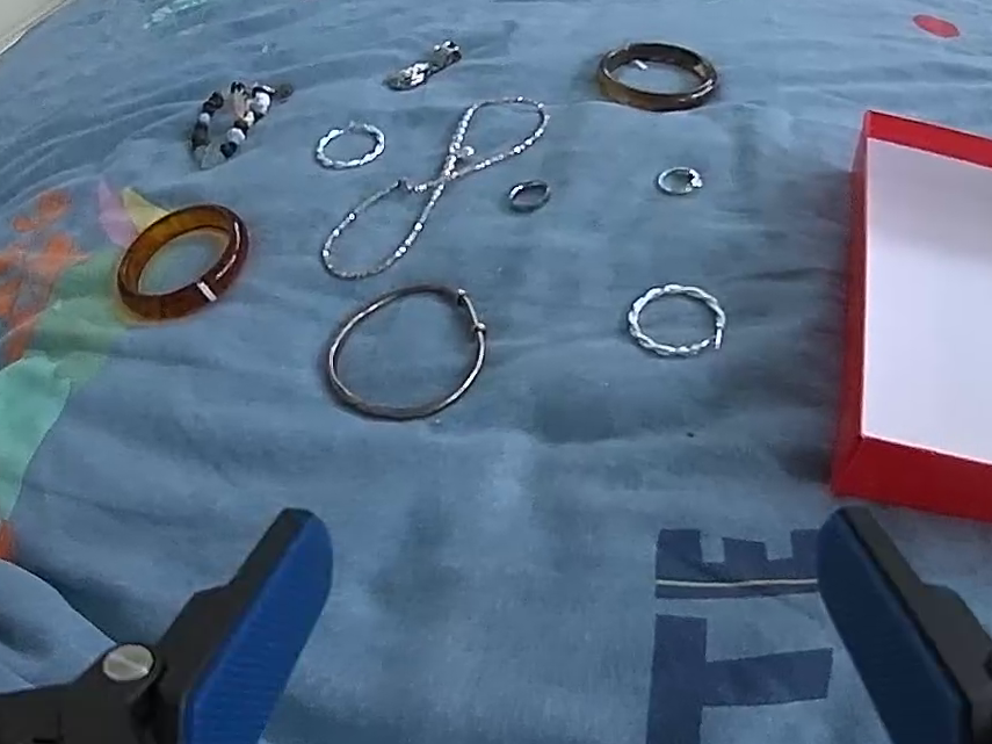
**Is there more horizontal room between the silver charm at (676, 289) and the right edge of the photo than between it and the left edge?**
No

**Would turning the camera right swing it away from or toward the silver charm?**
Toward

